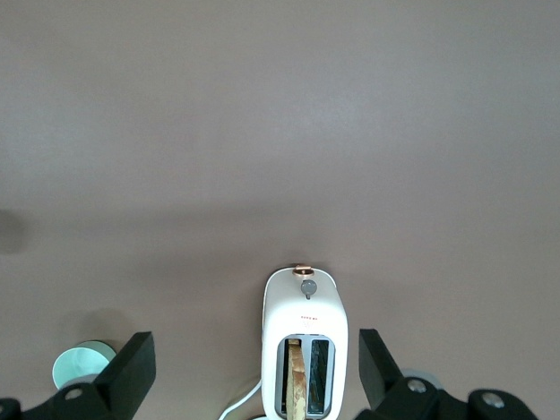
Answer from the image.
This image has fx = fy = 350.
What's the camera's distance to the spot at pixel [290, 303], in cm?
Roughly 53.5 cm.
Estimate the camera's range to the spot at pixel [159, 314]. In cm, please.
Roughly 69.7 cm.
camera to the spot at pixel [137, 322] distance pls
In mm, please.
Roughly 701 mm.
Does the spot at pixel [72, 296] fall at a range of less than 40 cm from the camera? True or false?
False.
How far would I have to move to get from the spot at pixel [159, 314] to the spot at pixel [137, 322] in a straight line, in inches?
Roughly 2.0 in.
